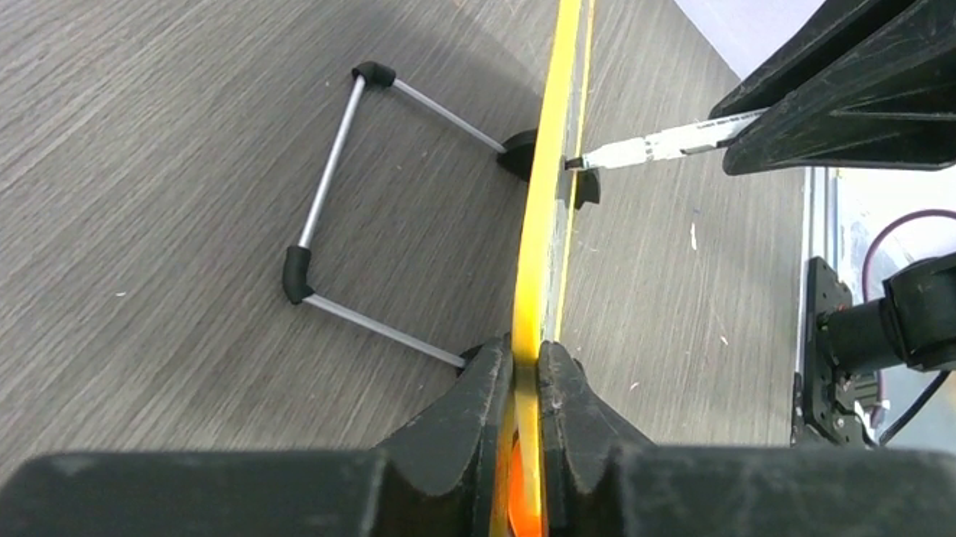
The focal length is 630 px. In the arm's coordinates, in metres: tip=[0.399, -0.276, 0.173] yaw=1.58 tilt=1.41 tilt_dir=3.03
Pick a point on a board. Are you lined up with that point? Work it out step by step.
Board: at (543, 256)
Where the gripper would land if lowered straight down: (300, 465)
Offset right in the picture: about -0.011 m, ignoring height (the point only appears right of the landing spot because of the viewpoint)
Offset up in the picture: about 0.012 m
Picture right, in the arm's axes = (cos(yaw), sin(yaw)) = (cos(1.58), sin(1.58)) = (-0.009, 1.000)
Picture up, in the arm's axes = (-sin(yaw), cos(yaw)) = (-1.000, -0.009)
Move = offset right * picture right + offset up * picture up = -0.011 * (-0.009, 1.000) + 0.012 * (-1.000, -0.009) = (-0.012, -0.011) m
Goal = tip + move = (0.399, -0.276) + (-0.012, -0.011) = (0.387, -0.287) m
Length of the move = sqrt((-0.012)^2 + (-0.011)^2) = 0.016 m
Lined up (within 0.02 m)? 0.016 < 0.02, so yes
